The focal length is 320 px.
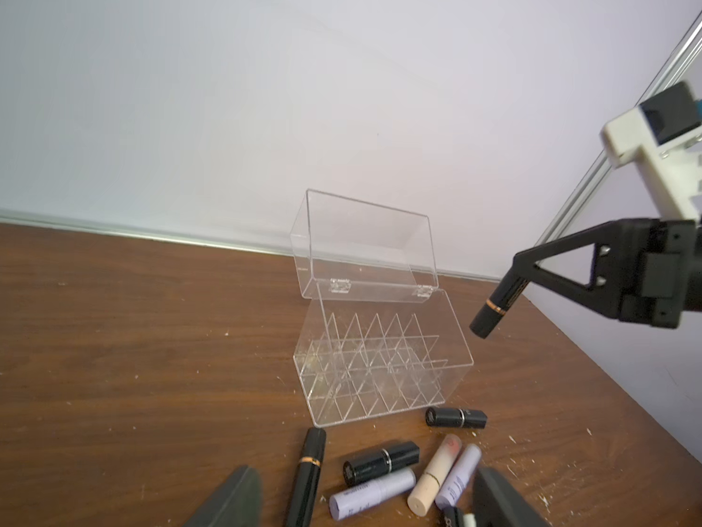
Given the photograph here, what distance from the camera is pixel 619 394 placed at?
55.6 cm

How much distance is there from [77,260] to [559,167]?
83.5cm

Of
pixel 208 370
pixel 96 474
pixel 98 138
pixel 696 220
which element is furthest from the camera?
pixel 98 138

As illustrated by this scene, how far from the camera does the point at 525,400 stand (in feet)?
1.455

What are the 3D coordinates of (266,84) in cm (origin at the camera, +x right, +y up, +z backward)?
(-10.8, 21.3, -43.3)

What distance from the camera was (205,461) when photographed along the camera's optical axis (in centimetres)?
24.6

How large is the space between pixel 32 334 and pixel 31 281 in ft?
0.236

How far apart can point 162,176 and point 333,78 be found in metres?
0.264

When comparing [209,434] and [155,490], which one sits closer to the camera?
[155,490]

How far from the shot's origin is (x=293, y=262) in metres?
0.522

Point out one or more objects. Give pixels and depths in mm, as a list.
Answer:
- black lipstick [495, 313]: 283 mm

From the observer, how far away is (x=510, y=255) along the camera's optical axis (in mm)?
795

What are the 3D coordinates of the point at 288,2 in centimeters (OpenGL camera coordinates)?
(-7.1, 27.9, -39.6)

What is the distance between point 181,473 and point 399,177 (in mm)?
494

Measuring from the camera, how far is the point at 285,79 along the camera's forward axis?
43.6 centimetres

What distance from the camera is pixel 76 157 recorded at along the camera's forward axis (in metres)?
0.411

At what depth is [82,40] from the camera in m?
0.358

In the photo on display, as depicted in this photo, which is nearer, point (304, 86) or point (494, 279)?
point (304, 86)
